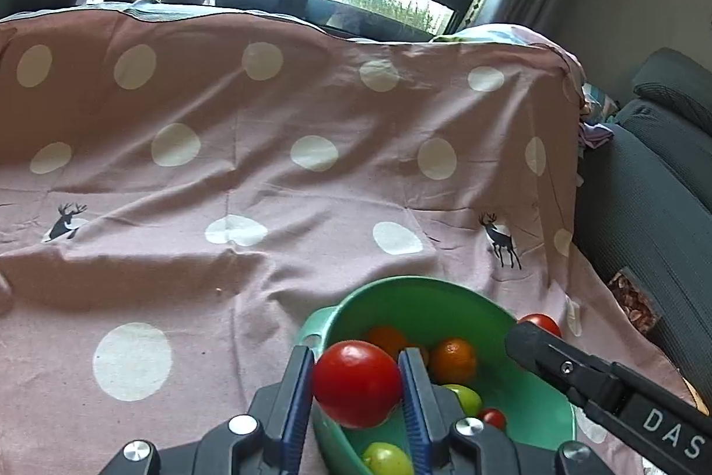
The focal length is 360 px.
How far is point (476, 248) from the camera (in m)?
0.51
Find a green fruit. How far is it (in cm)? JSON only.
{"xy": [386, 459], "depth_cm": 21.0}
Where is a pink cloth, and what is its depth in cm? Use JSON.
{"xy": [127, 209], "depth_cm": 30.8}
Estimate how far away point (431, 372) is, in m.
0.30
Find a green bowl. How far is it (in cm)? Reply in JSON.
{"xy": [428, 309], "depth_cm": 30.4}
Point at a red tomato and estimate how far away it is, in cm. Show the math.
Pixel: (357, 380)
Edges: (322, 354), (390, 411)
Apparent span = sqrt((390 - 322)^2 + (411 - 354)^2) = 89 px
Physical span: about 2.8 cm
Distance = focal length * physical span / apparent span = 360 * 2.8 / 89 = 11.3 cm
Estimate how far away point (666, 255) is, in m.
0.52
